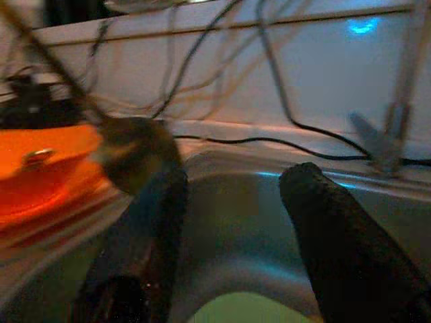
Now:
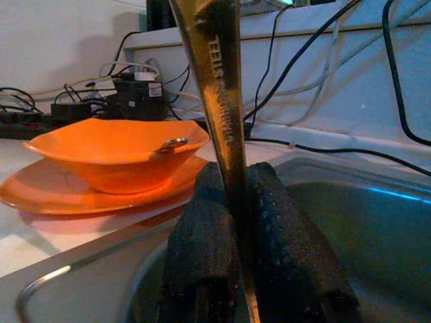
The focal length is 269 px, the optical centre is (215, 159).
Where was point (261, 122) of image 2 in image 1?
[175, 118]
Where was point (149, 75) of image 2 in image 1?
[51, 76]
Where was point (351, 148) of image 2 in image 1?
[255, 137]
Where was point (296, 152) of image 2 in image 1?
[207, 146]
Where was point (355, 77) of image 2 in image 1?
[249, 70]
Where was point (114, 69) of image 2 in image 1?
[8, 71]
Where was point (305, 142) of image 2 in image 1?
[214, 135]
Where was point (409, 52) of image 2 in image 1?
[288, 47]
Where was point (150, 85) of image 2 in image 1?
[52, 87]
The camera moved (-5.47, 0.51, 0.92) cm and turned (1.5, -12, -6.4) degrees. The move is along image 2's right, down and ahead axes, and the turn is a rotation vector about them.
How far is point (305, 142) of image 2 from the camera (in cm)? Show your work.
Match in image 1: (214, 135)
Lens distortion: small
With the camera's turn undone = (214, 135) rotated by (-1.5, 12, 6.4) degrees = (273, 145)
Shift in x = 273 - 305 = -32 px
Pixels from centre = 273 - 215 = 58 px
Depth = (focal length · move right - pixels from centre · move ahead) / shift = (269 · (-5.47) - 58 · 0.92) / (-32) = (-1471.43 - 53.36) / (-32) = -1524.79 / (-32) = 47.6 cm
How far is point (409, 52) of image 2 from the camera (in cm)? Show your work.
Match in image 1: (288, 47)
Lens distortion: small
With the camera's turn undone = (288, 47) rotated by (-1.5, 12, 6.4) degrees = (365, 58)
Shift in x = 365 - 409 = -44 px
Pixels from centre = 365 - 215 = 150 px
Depth = (focal length · move right - pixels from centre · move ahead) / shift = (269 · (-5.47) - 150 · 0.92) / (-44) = (-1471.43 - 138) / (-44) = -1609.43 / (-44) = 36.6 cm
